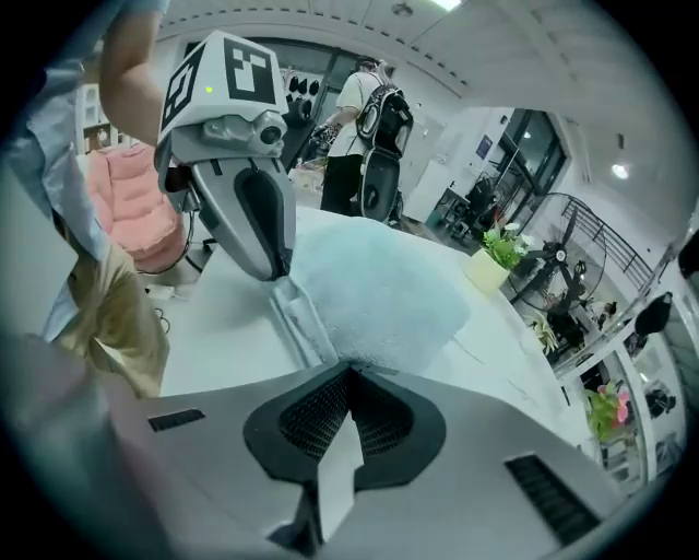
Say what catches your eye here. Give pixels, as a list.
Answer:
- towel [378, 287]
- backpack [367, 119]

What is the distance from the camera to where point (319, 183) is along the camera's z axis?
7.383 ft

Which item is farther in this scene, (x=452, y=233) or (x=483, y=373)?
(x=452, y=233)

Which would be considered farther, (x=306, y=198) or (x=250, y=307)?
(x=306, y=198)

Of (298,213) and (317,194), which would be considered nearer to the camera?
(298,213)

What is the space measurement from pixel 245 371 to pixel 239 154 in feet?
0.543

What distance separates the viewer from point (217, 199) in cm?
8.6

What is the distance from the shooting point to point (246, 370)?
10.0 centimetres

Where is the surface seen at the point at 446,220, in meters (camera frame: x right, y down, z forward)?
(2.087, -1.381, 3.183)

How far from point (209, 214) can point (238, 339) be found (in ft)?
0.314

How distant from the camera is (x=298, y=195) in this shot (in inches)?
89.57

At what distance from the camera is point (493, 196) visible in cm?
252.6

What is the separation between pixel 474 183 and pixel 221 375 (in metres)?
4.265

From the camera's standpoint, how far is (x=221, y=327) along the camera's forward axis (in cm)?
11.2

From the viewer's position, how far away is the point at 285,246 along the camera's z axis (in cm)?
14.1

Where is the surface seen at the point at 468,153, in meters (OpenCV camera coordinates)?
(2.195, -2.430, 2.215)

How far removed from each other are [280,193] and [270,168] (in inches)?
0.98

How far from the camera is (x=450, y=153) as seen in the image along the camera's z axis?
6.805ft
